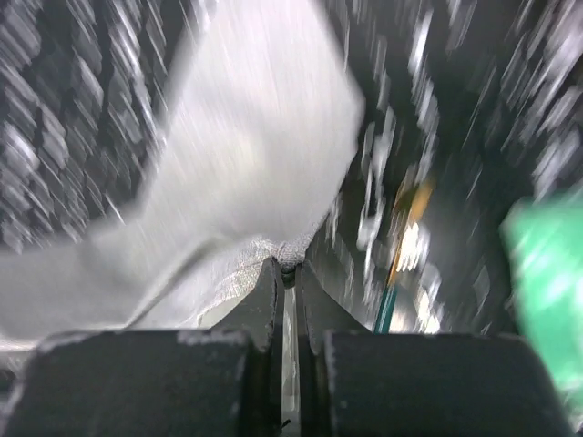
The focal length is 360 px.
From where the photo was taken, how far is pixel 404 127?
1.088ft

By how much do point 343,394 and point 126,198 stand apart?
420 millimetres

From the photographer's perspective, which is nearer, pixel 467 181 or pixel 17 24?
pixel 467 181

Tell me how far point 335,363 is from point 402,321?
33.1 cm

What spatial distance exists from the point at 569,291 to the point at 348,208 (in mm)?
195

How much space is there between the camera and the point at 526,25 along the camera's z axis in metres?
0.31

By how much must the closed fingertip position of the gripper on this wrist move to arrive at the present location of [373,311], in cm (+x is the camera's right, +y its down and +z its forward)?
(7.8, 6.7, 19.5)

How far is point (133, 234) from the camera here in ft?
1.32

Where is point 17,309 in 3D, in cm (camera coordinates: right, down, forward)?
(-34.1, 10.8, 43.4)

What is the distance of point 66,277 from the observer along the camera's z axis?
0.43 m

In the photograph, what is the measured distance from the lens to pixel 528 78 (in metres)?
0.31

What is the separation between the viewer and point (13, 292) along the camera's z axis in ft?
1.43

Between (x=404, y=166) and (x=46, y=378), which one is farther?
(x=404, y=166)

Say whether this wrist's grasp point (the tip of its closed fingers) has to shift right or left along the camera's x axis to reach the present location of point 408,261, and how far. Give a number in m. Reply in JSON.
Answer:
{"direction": "right", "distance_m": 0.108}

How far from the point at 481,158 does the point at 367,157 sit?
0.10 m

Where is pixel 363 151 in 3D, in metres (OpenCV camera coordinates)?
(0.066, -0.068, 0.341)

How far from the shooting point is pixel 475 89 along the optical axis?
31.7 cm

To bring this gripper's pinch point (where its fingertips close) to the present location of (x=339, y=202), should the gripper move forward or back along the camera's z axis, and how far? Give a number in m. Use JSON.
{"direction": "forward", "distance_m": 0.199}

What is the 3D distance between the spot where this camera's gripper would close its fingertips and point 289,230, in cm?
21.3

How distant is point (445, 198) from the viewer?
32.6 centimetres

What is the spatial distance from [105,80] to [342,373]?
1.523 ft

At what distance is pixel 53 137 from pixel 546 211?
51.5 centimetres

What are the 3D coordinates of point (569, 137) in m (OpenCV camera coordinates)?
(0.235, -0.072, 0.302)

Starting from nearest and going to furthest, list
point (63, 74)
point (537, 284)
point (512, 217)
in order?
1. point (537, 284)
2. point (512, 217)
3. point (63, 74)

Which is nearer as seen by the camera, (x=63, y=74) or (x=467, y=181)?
(x=467, y=181)

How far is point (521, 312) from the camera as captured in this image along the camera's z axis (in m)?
0.31

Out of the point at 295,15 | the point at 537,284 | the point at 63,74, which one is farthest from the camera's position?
the point at 63,74
